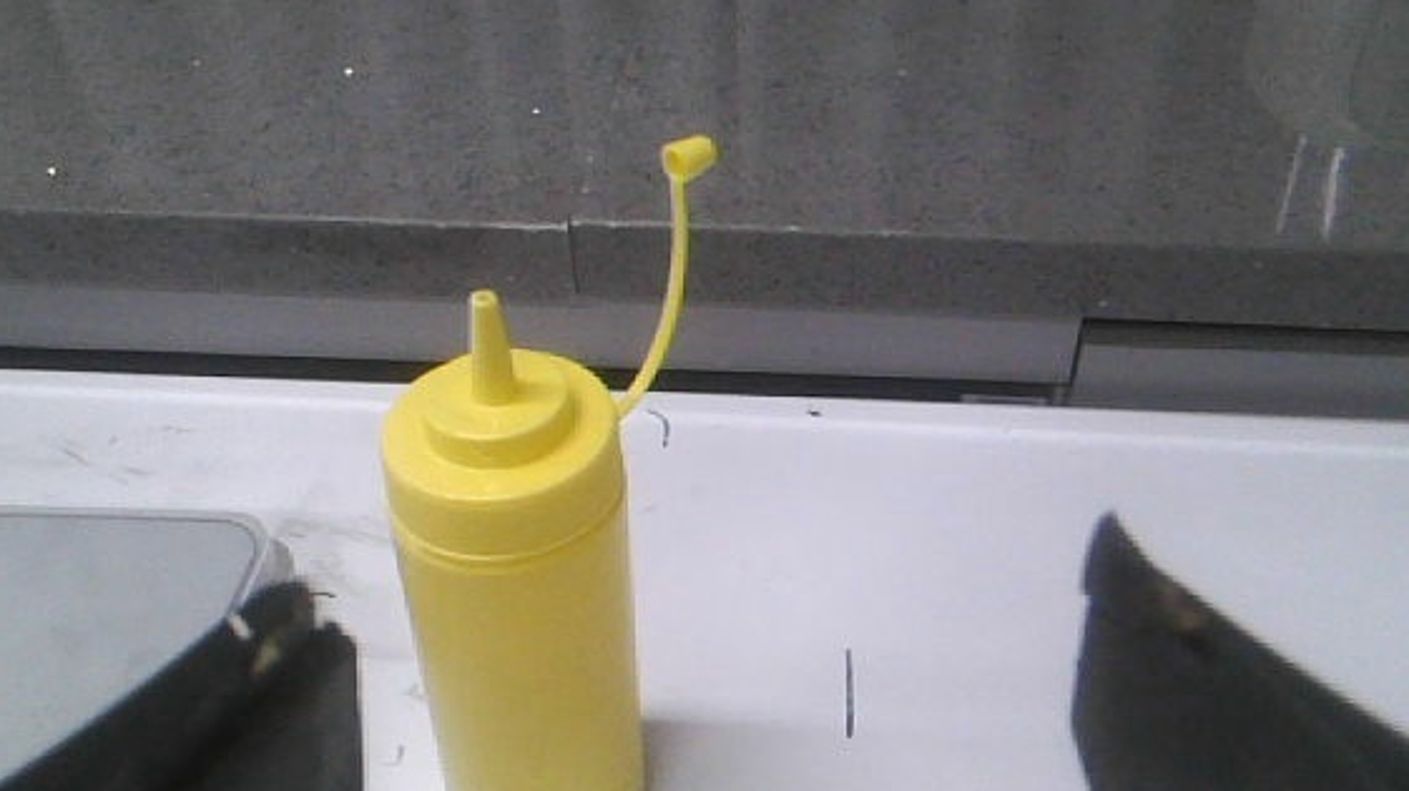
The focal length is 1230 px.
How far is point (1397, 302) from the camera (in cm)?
50.8
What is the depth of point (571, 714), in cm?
34.0
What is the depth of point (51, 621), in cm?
42.3
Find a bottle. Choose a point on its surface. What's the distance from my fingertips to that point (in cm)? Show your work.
Where the fingertips would meet: pixel (714, 664), depth ≈ 11.7 cm
Bottle: pixel (503, 455), depth ≈ 29.4 cm
Forward = object depth - fingertip depth = 29.4 - 11.7 = 17.7 cm
Right of the fingertips ≈ -4.6 cm
Down from the fingertips ≈ -0.1 cm
Total distance = √(forward² + right² + down²) = √(17.7² + (-4.6)² + (-0.1)²) = 18.3 cm
